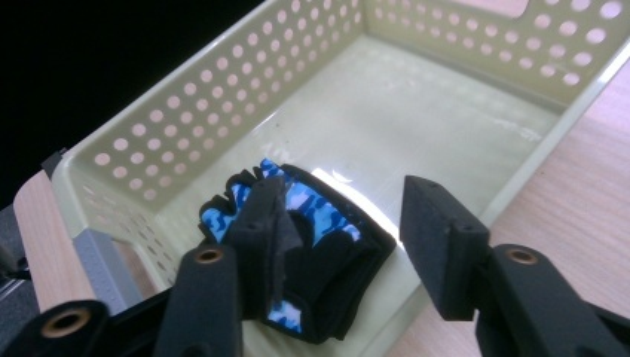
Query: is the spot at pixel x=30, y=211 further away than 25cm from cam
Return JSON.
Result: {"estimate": true}
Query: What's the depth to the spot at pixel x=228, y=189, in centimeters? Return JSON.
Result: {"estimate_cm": 23.2}
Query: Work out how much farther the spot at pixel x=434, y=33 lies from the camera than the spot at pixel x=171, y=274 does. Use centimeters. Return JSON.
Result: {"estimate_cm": 5.7}
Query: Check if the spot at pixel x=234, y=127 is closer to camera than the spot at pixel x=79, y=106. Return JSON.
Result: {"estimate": true}
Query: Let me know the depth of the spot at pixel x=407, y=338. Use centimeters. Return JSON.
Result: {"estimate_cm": 17.9}
